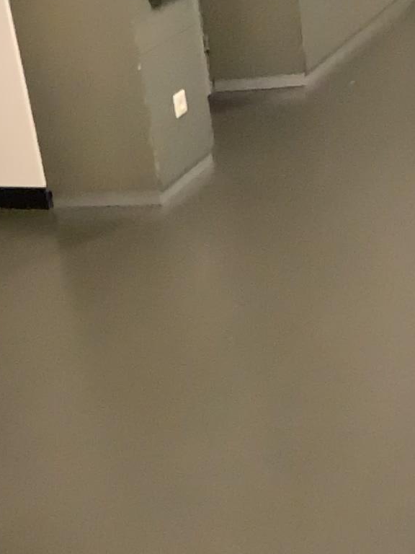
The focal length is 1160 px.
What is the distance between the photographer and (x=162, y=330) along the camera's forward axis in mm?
3376

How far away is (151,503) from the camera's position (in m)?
2.56

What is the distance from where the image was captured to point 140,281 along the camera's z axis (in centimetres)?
374

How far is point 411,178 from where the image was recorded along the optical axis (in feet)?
14.0

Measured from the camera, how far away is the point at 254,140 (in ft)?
16.3

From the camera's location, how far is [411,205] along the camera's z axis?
13.1 ft

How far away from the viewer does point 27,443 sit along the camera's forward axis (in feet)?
9.44

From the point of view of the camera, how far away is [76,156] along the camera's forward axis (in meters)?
4.39

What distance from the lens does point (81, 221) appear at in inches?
171
